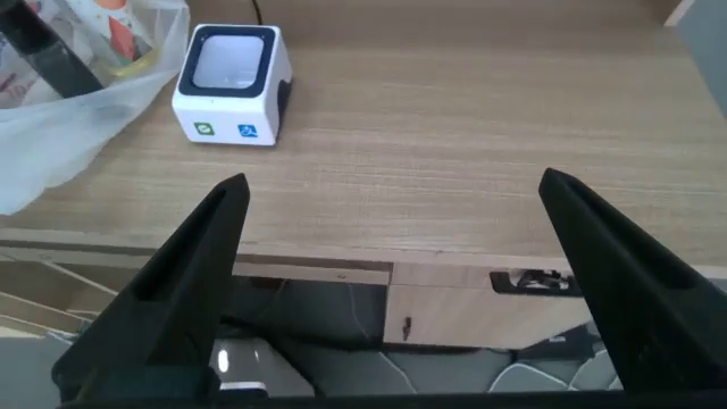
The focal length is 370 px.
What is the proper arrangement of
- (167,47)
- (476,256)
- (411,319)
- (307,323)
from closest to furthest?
(476,256) < (167,47) < (411,319) < (307,323)

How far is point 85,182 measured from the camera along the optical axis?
14.91 inches

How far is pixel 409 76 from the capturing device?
45.4 centimetres

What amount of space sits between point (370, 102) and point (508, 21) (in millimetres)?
247

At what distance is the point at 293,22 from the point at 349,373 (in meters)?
0.82

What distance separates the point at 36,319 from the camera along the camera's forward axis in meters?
0.87

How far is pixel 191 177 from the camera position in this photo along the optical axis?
1.252 feet

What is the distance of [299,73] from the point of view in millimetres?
456

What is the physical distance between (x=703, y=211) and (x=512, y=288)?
0.641ft

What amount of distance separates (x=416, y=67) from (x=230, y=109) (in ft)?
0.77

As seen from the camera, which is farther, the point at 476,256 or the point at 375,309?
the point at 375,309

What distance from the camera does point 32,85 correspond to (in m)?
0.42

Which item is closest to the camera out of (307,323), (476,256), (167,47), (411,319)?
(476,256)

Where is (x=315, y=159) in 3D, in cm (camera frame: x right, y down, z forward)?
(-5.1, -4.4, 39.2)

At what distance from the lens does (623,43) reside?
490 mm

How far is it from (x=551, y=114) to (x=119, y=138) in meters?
0.49

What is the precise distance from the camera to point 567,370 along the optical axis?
1.00m

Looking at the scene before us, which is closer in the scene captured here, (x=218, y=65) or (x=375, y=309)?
(x=218, y=65)

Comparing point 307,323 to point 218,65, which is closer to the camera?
point 218,65

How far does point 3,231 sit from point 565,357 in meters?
1.19

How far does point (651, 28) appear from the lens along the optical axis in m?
0.51

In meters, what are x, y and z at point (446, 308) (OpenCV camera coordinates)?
(0.133, 0.172, 0.595)

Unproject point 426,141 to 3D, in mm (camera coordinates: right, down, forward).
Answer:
(68, -65, 404)
